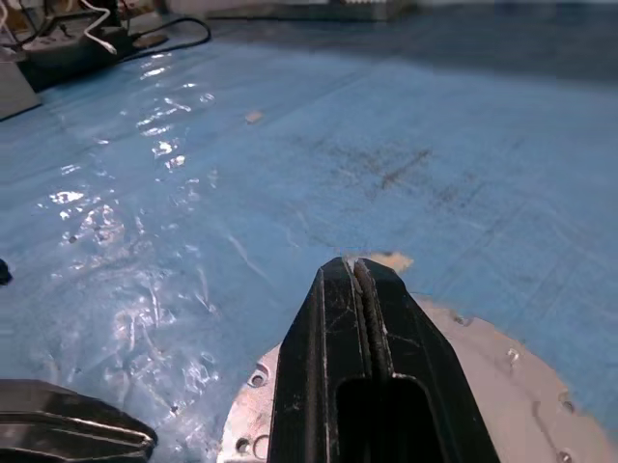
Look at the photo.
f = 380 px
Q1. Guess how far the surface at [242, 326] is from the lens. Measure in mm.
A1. 189 millimeters

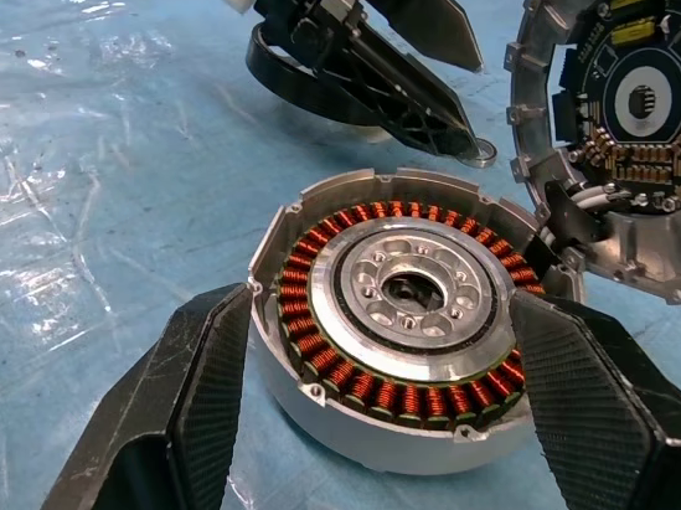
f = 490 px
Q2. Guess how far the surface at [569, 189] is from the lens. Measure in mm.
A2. 143 millimeters

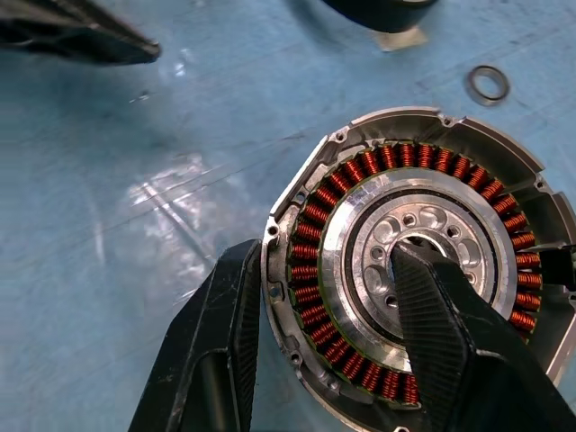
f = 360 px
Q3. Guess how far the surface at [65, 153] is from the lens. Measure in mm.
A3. 130 millimeters

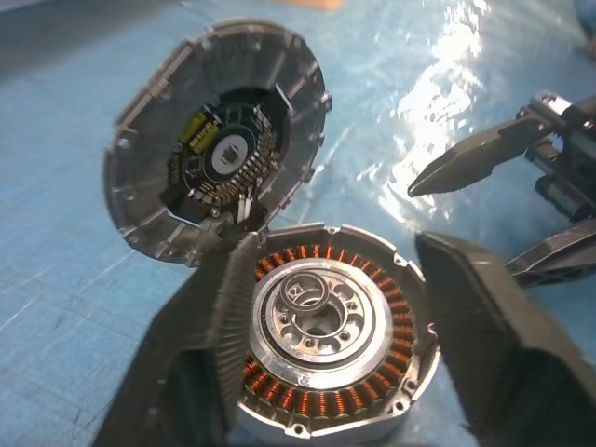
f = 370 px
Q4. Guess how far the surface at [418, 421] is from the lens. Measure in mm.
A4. 158 millimeters

